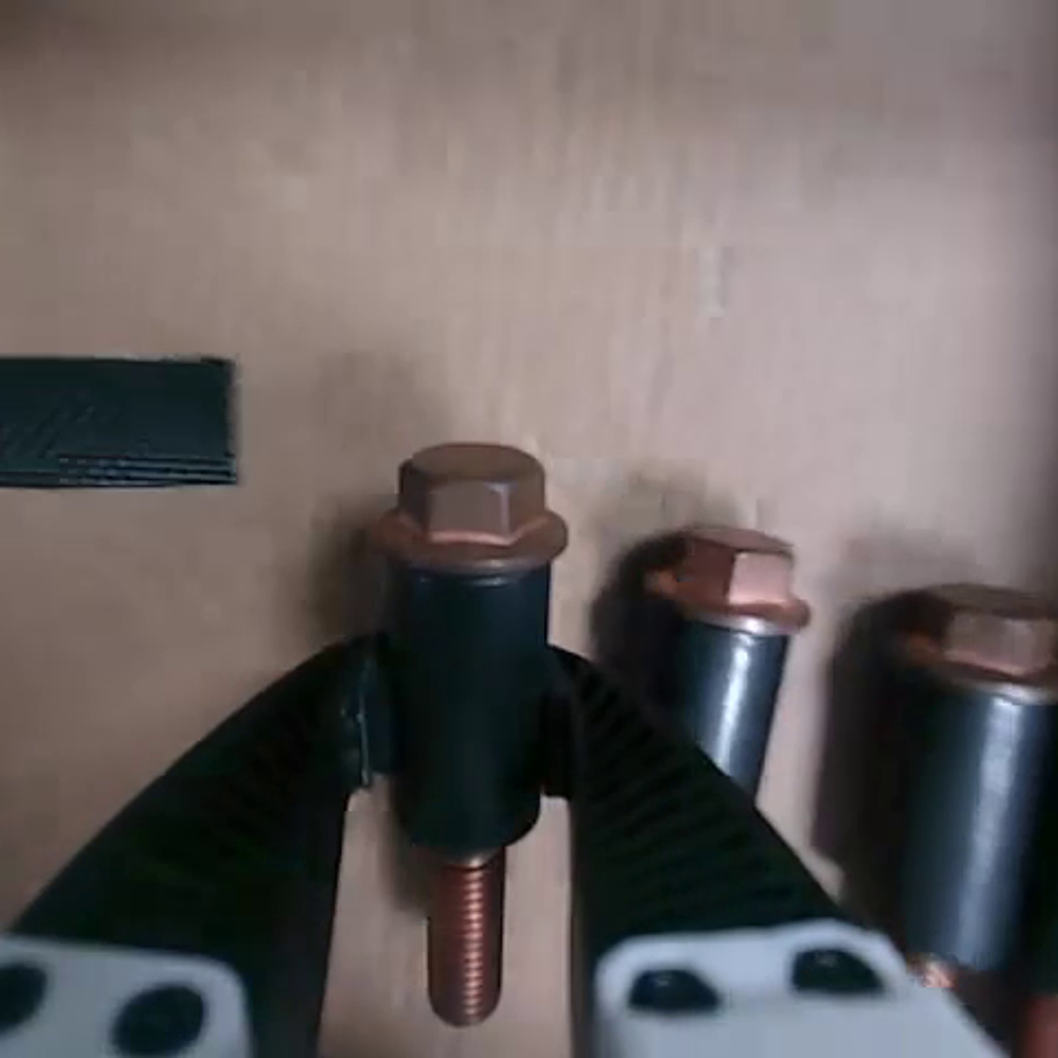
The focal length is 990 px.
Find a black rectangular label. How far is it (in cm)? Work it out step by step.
Location: (62, 419)
Endpoints: (60, 358), (60, 488)
Apparent size = 488 − 358 = 130 px
True size ≈ 1.8 cm
Depth = focal length × true size ÷ apparent size = 990 × 1.8 ÷ 130 = 13.7 cm
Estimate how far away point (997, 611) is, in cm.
12.0
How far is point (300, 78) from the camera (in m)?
0.130
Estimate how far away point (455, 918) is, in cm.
12.4
